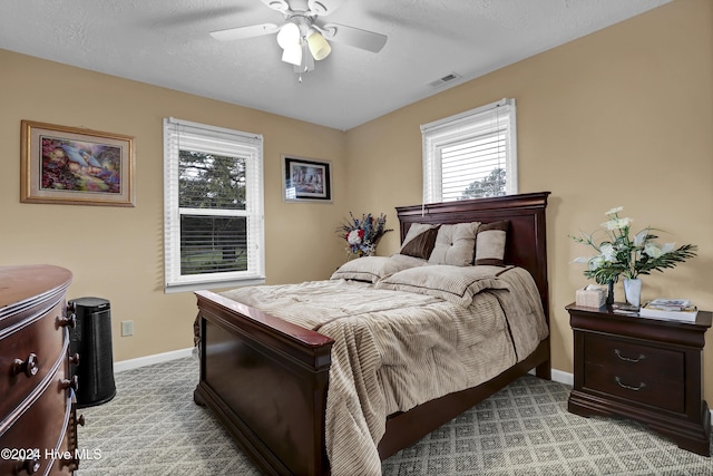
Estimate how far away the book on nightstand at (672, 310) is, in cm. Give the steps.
Endpoints: (641, 306), (698, 312)
Actual size ≈ 31.8 cm
Size in pixels = √((698 − 641)² + (312 − 306)²) = 57 px
Focal length ≈ 360 px
Distance = focal length × actual size / size in pixels = 360 × 31.8 / 57 = 200.8 cm
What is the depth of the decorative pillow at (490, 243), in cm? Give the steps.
Endpoints: (494, 221), (488, 265)
Actual size ≈ 35.8 cm
Size in pixels = √((494 − 488)² + (265 − 221)²) = 44 px
Distance = focal length × actual size / size in pixels = 360 × 35.8 / 44 = 292.9 cm
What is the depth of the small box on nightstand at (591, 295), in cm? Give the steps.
Endpoints: (575, 296), (607, 296)
Actual size ≈ 21.0 cm
Size in pixels = 607 − 575 = 32 px
Distance = focal length × actual size / size in pixels = 360 × 21.0 / 32 = 236.2 cm
